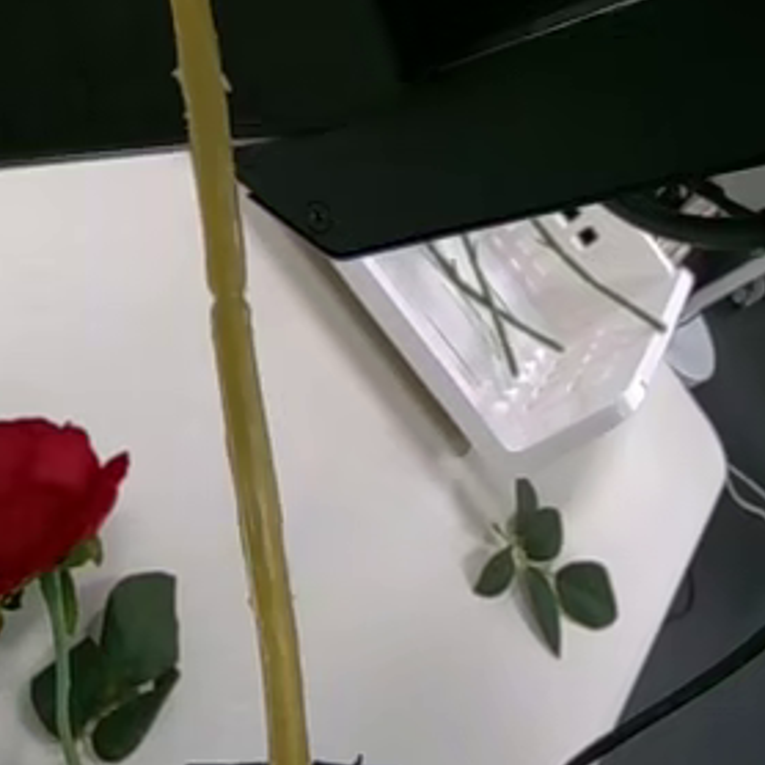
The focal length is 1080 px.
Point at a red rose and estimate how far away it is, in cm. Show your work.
Location: (9, 507)
Edges: (19, 588), (38, 418)
Apparent span = sqrt((38 - 19)^2 + (588 - 418)^2) = 171 px
True span: about 7.0 cm
Depth = focal length * true span / apparent span = 1080 * 7.0 / 171 = 44.2 cm
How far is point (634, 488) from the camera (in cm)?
90.5
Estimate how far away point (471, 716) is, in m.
0.631
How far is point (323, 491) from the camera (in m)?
0.649
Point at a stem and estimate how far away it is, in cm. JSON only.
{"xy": [50, 584], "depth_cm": 46.1}
